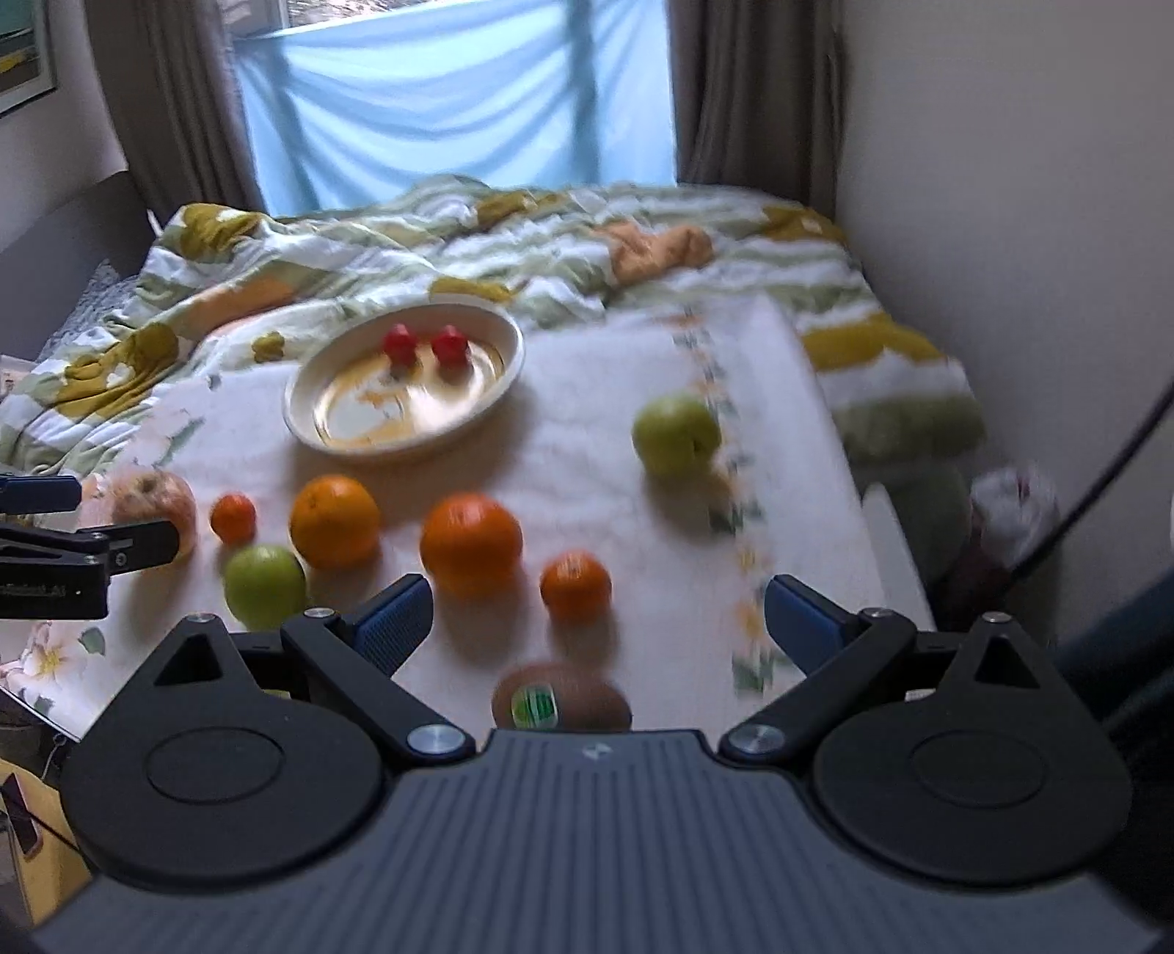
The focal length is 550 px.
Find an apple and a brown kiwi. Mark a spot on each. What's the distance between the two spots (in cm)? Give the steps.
Apple: pixel (674, 432), depth ≈ 31.8 cm
Brown kiwi: pixel (560, 697), depth ≈ 20.8 cm
Difference in the image plane ≈ 12.8 cm
Depth difference = 31.8 − 20.8 = 11.0 cm
Distance = √(difference in the image plane² + depth difference²) = √(12.8² + 11.0²) = 16.9 cm
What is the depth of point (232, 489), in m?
0.359
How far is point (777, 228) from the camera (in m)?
1.035
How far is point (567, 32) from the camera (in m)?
1.181
